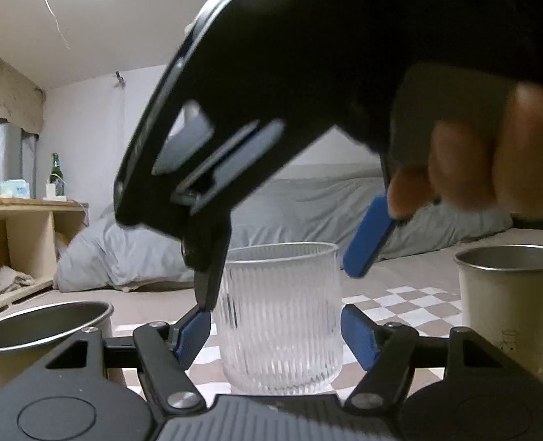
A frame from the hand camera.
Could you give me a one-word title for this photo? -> Cups
camera to pixel (x=115, y=224) distance pls
Reply in plain English. -> Pixel (x=115, y=224) sits about 995 mm away.
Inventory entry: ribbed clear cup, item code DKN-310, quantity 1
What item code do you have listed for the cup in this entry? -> The item code listed for the cup is DKN-310.
Please tell me whether pixel (x=100, y=251) or pixel (x=56, y=168) is farther from the camera. Reply in plain English. -> My answer is pixel (x=56, y=168).
Which sits closer to the camera, pixel (x=81, y=317) or the green bottle near (x=56, y=173), in this frame? Reply in plain English. -> Pixel (x=81, y=317).
Determine whether pixel (x=61, y=95) is positioned at a distance of less than 500 mm from the camera. Answer yes or no. -> no
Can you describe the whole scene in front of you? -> A clear, ribbed cup stands in the middle on a checked surface, with two other rimmed containers to its left and right. Dark gripper parts reach in from above and along the bottom of the view. Behind them are a grey padded cover, a pale wall and a wooden shelf unit with a green bottle on top.
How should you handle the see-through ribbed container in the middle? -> Gently, keeping it upright.
